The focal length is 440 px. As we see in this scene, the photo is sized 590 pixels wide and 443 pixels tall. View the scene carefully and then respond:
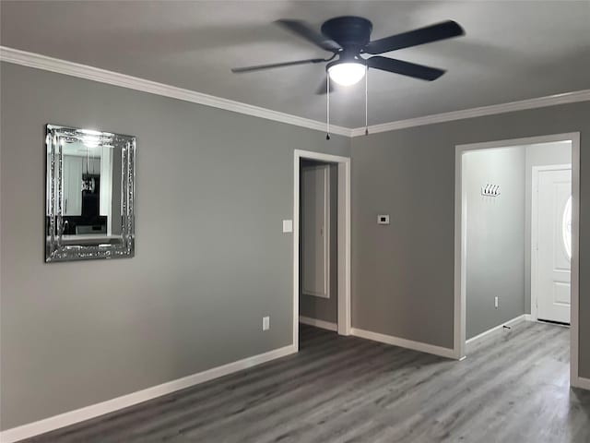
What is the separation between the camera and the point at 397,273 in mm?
4816

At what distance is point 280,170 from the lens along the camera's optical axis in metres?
4.38

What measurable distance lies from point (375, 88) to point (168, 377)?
9.22 feet

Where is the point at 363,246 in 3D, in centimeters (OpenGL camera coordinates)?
(80, -29, -512)

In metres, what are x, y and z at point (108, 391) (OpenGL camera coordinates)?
(-1.34, -1.22, -3.18)

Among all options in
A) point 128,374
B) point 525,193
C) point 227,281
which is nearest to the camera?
point 128,374

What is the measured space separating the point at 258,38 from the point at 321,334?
367 centimetres

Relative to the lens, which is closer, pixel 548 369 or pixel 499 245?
pixel 548 369

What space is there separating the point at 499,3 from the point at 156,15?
166cm

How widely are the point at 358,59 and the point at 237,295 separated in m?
2.46

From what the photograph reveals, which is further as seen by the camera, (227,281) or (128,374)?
(227,281)

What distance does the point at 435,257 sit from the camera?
14.8ft

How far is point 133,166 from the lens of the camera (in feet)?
10.8

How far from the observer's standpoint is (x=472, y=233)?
190 inches

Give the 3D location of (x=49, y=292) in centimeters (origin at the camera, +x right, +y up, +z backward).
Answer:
(-161, -46, -290)

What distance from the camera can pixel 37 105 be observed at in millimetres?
2834

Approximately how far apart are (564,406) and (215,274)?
9.55ft

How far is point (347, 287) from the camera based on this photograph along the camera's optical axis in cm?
520

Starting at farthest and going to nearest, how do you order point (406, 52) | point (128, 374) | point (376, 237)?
point (376, 237) → point (128, 374) → point (406, 52)

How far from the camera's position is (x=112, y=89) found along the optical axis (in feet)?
10.5

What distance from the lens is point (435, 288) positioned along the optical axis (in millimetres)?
4520

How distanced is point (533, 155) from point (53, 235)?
222 inches

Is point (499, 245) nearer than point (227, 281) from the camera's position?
No
